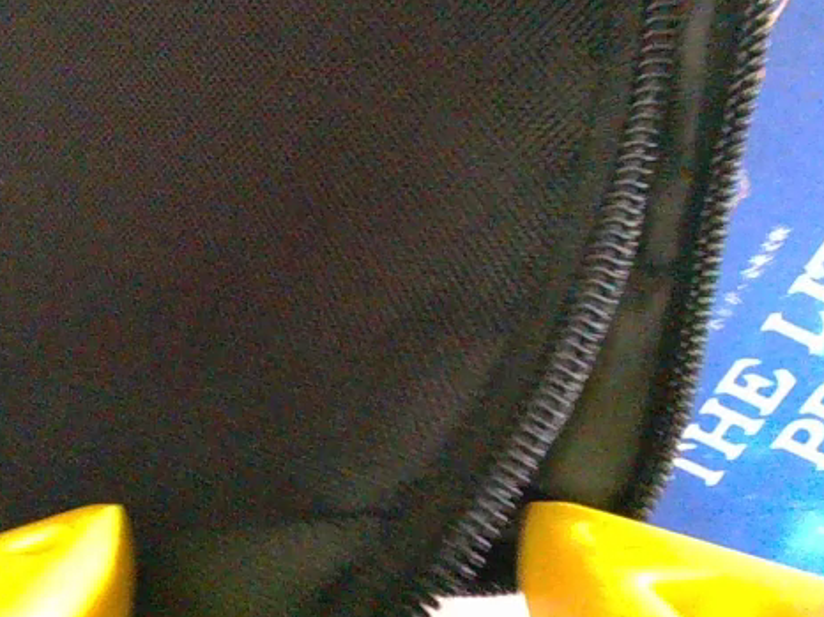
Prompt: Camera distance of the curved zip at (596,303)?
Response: around 8.6 centimeters

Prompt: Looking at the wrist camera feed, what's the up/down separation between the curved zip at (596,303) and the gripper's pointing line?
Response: 3.2 centimeters up

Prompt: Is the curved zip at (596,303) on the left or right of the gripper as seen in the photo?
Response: right

